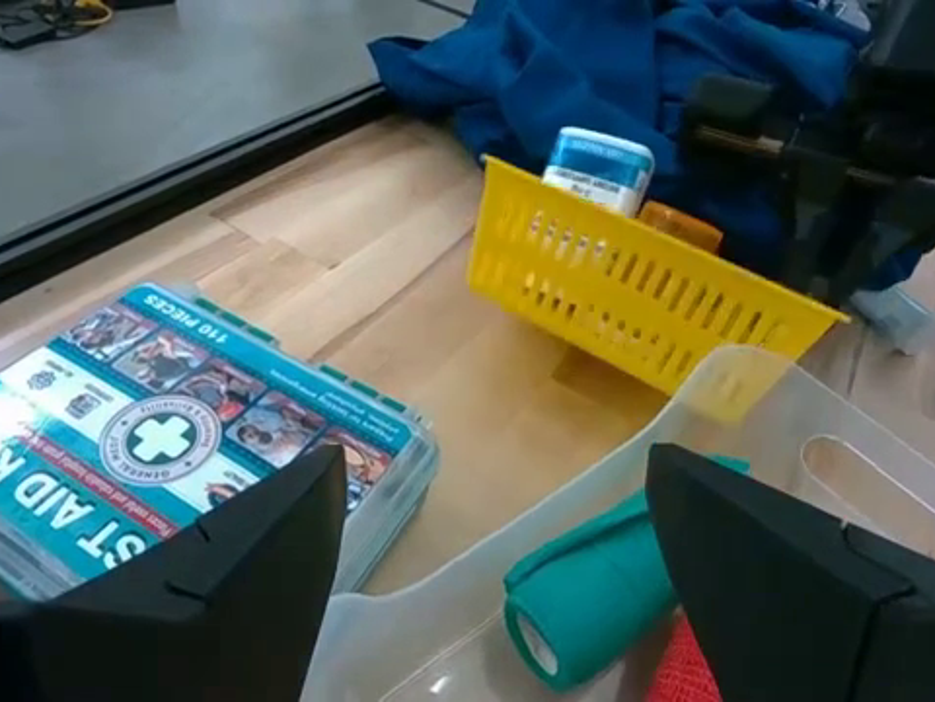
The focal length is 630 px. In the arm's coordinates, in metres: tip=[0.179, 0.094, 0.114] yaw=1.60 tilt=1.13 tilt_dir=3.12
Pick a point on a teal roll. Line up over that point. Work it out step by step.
Teal roll: pixel (591, 595)
Going straight down, the gripper lands at: (433, 697)
Offset right in the image: about 0.048 m
Offset up in the image: about 0.024 m
Image right, in the arm's axes = (cos(yaw), sin(yaw)) = (cos(1.60), sin(1.60)) = (-0.029, 1.000)
Image up, in the arm's axes = (-sin(yaw), cos(yaw)) = (-1.000, -0.029)
Move = offset right * image right + offset up * image up = 0.048 * (-0.029, 1.000) + 0.024 * (-1.000, -0.029) = (-0.025, 0.047) m
Target = tip + move = (0.179, 0.094) + (-0.025, 0.047) = (0.154, 0.141) m
Length of the move = sqrt((-0.025)^2 + 0.047^2) = 0.053 m
Lined up before moving (within 0.02 m)? 0.053 >= 0.02, so no
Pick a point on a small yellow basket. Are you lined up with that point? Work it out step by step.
Small yellow basket: pixel (630, 293)
Going straight down, the gripper lands at: (433, 697)
Offset right in the image: about 0.073 m
Offset up in the image: about 0.135 m
Image right, in the arm's axes = (cos(yaw), sin(yaw)) = (cos(1.60), sin(1.60)) = (-0.029, 1.000)
Image up, in the arm's axes = (-sin(yaw), cos(yaw)) = (-1.000, -0.029)
Move = offset right * image right + offset up * image up = 0.073 * (-0.029, 1.000) + 0.135 * (-1.000, -0.029) = (-0.137, 0.069) m
Target = tip + move = (0.179, 0.094) + (-0.137, 0.069) = (0.042, 0.163) m
Length of the move = sqrt((-0.137)^2 + 0.069^2) = 0.153 m
Lined up (within 0.02 m)? 0.153 >= 0.02, so no
